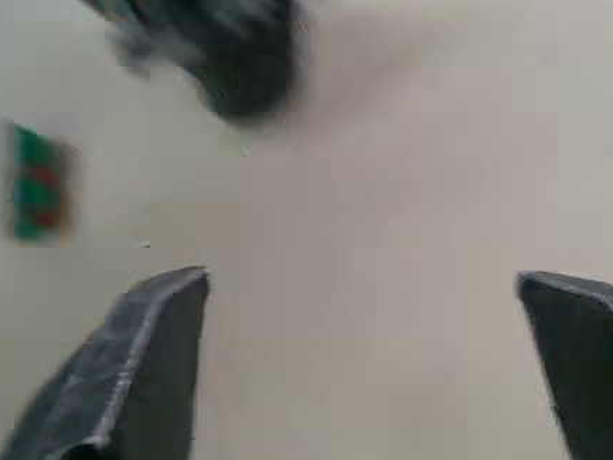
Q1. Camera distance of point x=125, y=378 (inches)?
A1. 2.5

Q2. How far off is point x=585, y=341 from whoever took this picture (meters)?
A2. 0.079

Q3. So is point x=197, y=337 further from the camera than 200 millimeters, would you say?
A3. No.

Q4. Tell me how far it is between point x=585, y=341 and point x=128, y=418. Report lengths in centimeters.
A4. 6.3

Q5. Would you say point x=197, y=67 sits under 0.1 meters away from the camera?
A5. No.

